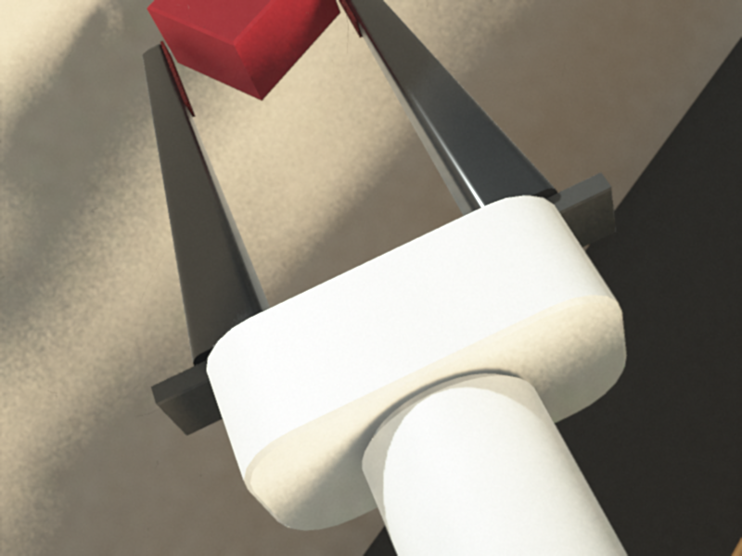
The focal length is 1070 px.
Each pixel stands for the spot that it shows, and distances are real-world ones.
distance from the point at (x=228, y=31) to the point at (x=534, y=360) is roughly 142 mm
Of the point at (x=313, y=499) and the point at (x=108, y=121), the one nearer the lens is the point at (x=313, y=499).
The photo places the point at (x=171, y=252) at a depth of 500 mm.
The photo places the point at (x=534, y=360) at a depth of 236 mm.
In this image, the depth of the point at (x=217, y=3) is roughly 321 mm.
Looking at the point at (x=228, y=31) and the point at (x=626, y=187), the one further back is the point at (x=626, y=187).
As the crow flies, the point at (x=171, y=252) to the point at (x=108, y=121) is 104 mm.
